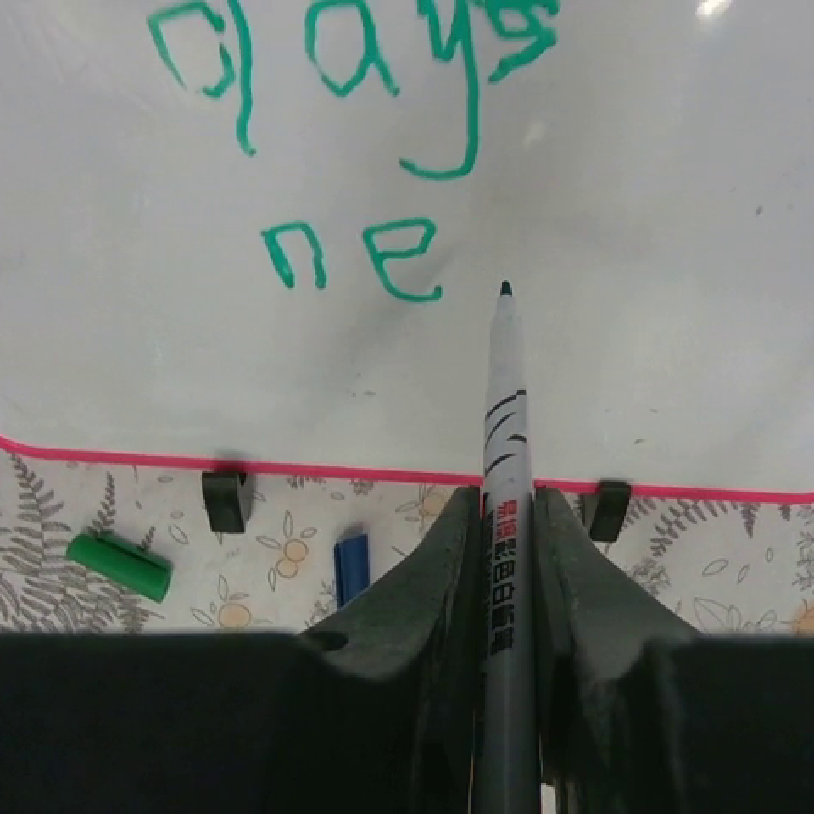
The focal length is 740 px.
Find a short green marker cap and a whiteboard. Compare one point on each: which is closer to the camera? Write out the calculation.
Short green marker cap: pixel (112, 558), depth ≈ 29.2 cm
Whiteboard: pixel (248, 182), depth ≈ 20.2 cm
Compare the depths: 20.2 < 29.2
Closer to the camera: whiteboard
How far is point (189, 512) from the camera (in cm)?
30.4
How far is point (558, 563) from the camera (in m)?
0.103
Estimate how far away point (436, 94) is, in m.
0.185
